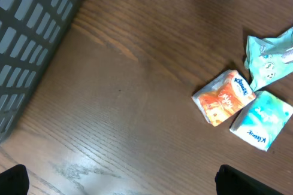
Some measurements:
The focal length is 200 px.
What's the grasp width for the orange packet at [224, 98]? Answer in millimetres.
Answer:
75 millimetres
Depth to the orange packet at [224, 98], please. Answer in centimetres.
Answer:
27.1 centimetres from the camera.
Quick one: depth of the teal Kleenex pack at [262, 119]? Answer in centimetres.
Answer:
It's about 27.2 centimetres away.
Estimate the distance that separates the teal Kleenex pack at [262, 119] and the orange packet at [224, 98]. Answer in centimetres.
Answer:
Estimated: 6.3 centimetres.
